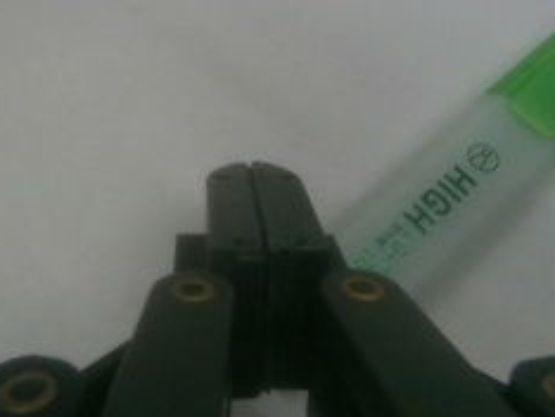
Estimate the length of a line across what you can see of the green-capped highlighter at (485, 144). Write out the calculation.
True span ~ 2.4 cm
Edges: (461, 116), (526, 191)
Span in pixels = sqrt((526 - 461)**2 + (191 - 116)**2) = 99 px
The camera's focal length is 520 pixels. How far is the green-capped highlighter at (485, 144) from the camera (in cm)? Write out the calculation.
Depth = focal length * true span / span in pixels = 520 * 2.4 / 99 = 12.6 cm
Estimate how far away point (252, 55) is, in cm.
14.8
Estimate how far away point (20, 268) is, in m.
0.12
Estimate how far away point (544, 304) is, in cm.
12.2
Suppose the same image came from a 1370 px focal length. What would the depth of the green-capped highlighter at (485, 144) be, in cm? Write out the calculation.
Depth = focal length * true span / span in pixels = 1370 * 2.4 / 99 = 33.2 cm
